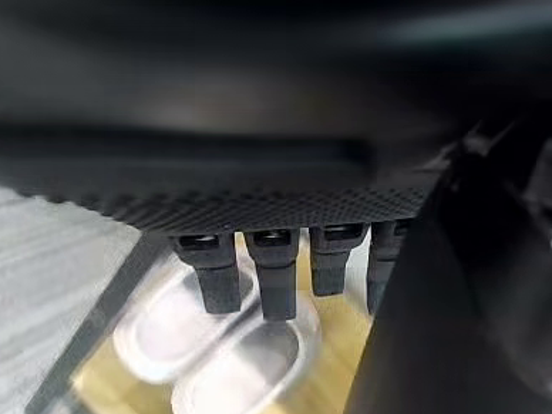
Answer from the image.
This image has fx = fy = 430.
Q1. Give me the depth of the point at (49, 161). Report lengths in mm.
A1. ~64 mm

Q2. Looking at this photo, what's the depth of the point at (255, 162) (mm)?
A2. ~65 mm

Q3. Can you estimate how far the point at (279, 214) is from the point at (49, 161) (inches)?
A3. ~1.6 in

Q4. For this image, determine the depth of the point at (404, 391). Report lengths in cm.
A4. ~6.1 cm

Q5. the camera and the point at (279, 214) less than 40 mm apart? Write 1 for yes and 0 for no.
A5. 0

